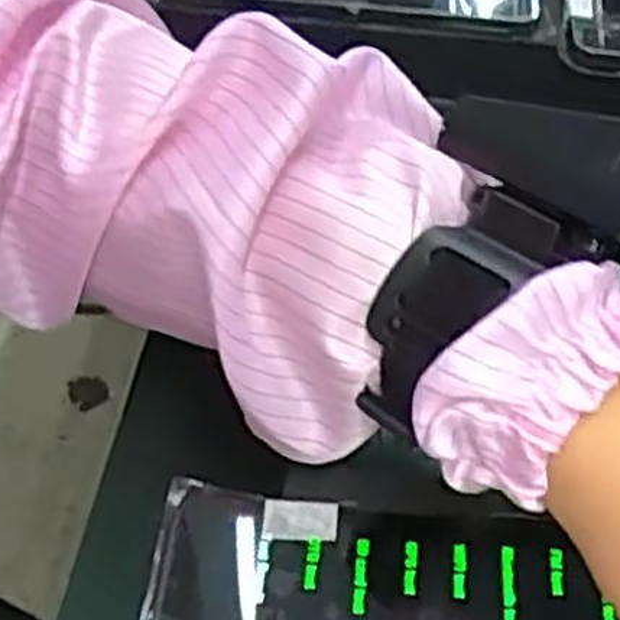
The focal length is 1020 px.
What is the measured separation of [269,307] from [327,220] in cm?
2.9

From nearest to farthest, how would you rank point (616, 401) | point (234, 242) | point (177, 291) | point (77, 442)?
point (616, 401) → point (234, 242) → point (177, 291) → point (77, 442)

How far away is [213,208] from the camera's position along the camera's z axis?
9.94 inches

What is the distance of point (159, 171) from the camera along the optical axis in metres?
0.271

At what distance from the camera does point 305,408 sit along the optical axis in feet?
0.901

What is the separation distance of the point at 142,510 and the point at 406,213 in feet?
0.438

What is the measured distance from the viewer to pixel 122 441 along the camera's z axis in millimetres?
334

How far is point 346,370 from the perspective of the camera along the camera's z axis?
0.842 feet

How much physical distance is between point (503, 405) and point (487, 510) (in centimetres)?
6.8

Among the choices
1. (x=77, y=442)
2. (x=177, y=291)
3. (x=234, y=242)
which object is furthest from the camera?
(x=77, y=442)

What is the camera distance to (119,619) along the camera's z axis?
317mm

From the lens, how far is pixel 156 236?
10.60 inches

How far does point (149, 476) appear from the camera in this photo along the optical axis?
329 mm

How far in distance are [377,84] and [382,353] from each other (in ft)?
0.283

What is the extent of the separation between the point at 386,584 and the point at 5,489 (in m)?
0.976

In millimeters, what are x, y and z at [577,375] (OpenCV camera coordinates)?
(61, 15, 230)

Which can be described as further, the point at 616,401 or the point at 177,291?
the point at 177,291

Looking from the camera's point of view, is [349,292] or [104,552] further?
[104,552]

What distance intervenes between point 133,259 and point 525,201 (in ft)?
0.353

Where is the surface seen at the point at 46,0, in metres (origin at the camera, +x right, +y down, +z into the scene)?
(-0.073, -0.086, 0.286)

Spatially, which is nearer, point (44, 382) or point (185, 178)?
point (185, 178)

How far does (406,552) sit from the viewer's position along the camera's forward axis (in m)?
0.280

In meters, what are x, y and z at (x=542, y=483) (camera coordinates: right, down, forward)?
(0.054, 0.040, 0.236)
